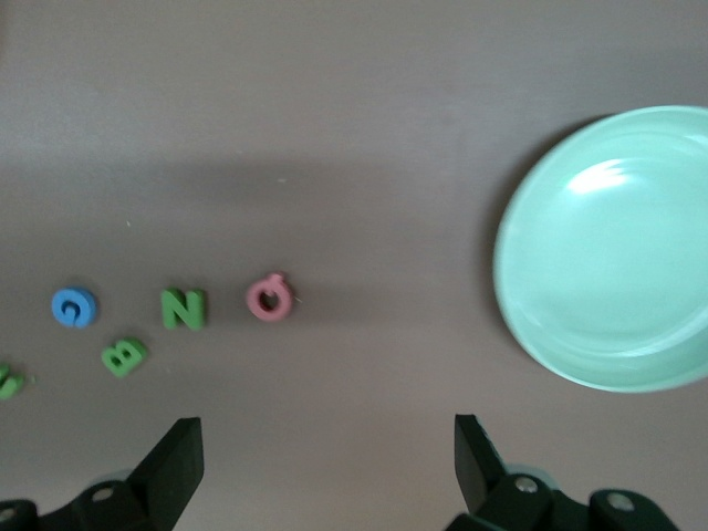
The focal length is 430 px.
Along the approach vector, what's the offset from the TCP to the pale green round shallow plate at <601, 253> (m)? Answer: Approximately 0.150m.
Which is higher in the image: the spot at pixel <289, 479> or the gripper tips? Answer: The gripper tips.
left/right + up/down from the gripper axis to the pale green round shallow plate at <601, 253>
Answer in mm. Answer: Right 190mm / up 52mm.
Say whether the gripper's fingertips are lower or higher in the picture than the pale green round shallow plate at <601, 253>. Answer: Lower.
